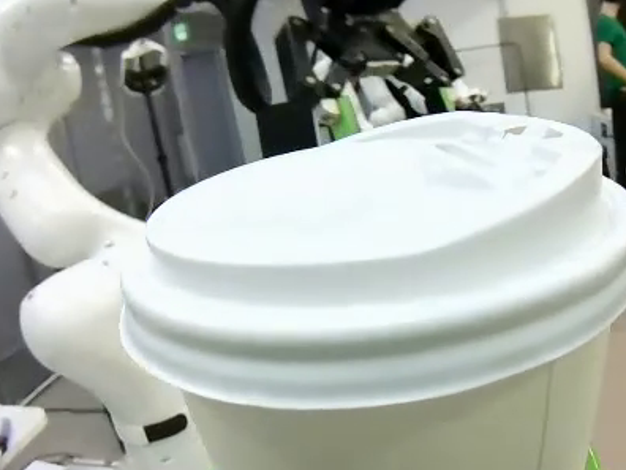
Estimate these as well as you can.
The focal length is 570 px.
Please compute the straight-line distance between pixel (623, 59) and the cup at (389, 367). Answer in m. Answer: Roughly 4.239 m
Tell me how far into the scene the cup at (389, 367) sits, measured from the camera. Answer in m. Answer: Roughly 0.061 m
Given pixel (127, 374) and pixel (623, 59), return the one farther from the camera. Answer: Pixel (623, 59)
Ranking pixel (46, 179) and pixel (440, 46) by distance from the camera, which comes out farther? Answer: Pixel (46, 179)
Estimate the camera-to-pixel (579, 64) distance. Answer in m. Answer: Roughly 5.499 m
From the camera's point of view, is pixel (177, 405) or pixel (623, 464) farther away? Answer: Pixel (177, 405)
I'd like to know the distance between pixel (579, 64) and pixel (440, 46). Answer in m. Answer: Roughly 5.966 m
